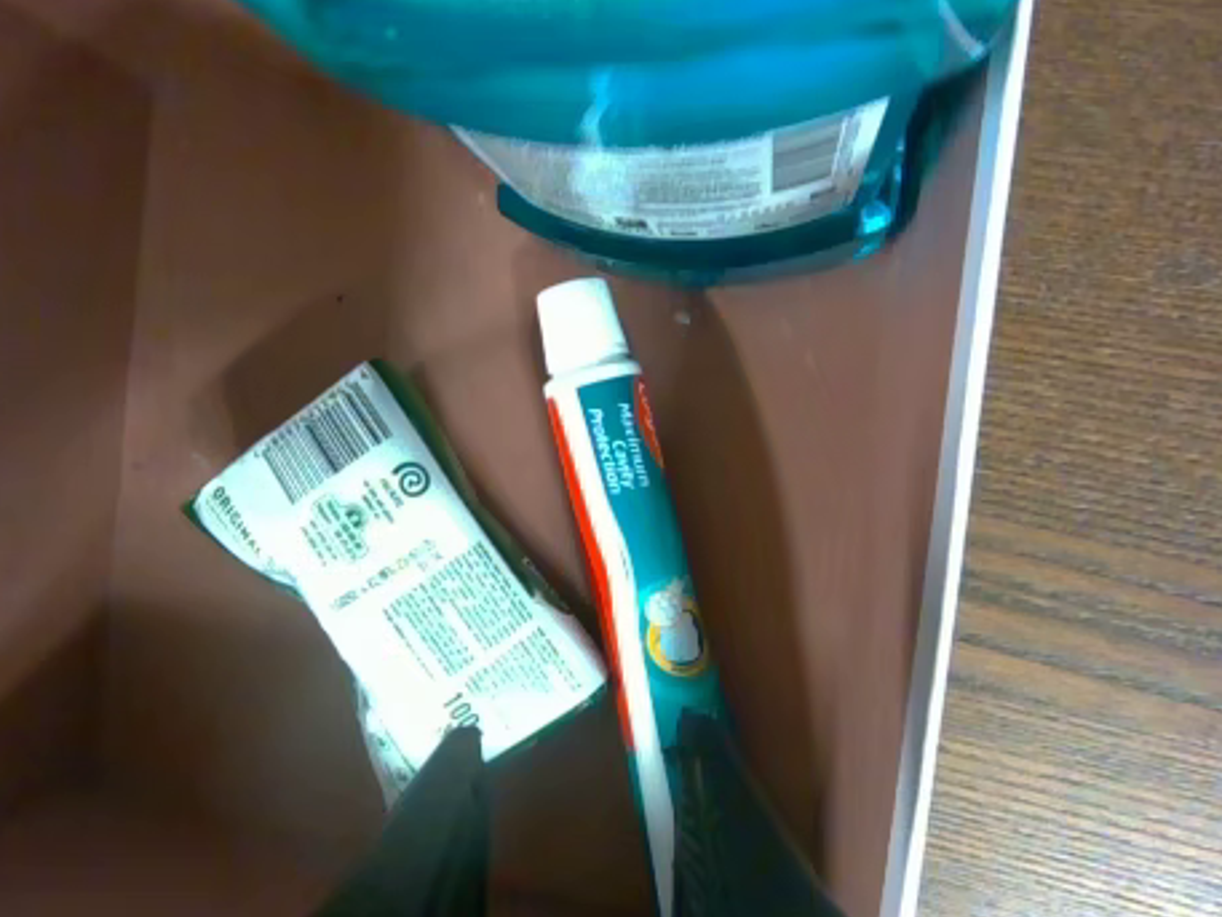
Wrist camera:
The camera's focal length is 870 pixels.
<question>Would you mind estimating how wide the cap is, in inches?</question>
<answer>0.6 inches</answer>
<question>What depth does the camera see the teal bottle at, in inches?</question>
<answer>3.5 inches</answer>
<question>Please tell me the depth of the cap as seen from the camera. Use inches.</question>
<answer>7.4 inches</answer>
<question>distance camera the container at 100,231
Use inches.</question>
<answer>8.5 inches</answer>
